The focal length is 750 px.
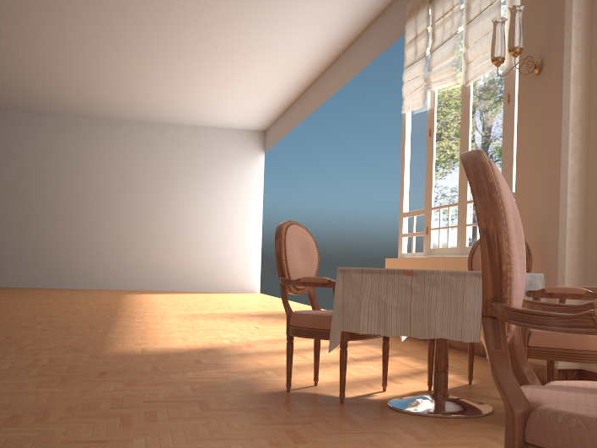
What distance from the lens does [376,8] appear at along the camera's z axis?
963 centimetres

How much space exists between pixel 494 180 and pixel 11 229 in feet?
56.7

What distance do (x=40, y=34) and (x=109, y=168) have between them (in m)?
6.62

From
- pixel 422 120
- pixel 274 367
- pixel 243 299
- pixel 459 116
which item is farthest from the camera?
pixel 243 299

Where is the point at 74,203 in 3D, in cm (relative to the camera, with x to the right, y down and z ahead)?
(-519, -46, 1759)

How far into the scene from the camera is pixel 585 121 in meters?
4.30

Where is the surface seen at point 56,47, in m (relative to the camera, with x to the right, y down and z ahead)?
(-3.79, -2.76, 12.05)

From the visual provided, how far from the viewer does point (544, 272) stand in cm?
440

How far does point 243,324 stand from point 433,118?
123 inches

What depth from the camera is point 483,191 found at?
140 cm

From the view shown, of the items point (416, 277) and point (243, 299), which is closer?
point (416, 277)

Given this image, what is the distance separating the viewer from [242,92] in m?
14.6

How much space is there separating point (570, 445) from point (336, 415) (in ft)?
7.17

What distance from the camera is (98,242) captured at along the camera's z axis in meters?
17.7

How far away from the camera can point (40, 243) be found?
1739 centimetres

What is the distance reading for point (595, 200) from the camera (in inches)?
165

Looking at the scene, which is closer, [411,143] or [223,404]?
[223,404]

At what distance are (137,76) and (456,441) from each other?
1185 cm

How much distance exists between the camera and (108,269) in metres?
17.7

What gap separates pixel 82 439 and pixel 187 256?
1538cm

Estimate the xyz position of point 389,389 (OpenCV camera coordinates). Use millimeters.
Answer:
(510, 930, 4156)

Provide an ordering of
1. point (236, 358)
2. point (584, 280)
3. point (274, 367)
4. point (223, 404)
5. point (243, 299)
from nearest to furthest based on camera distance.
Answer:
point (223, 404) < point (584, 280) < point (274, 367) < point (236, 358) < point (243, 299)

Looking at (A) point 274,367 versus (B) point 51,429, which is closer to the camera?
(B) point 51,429
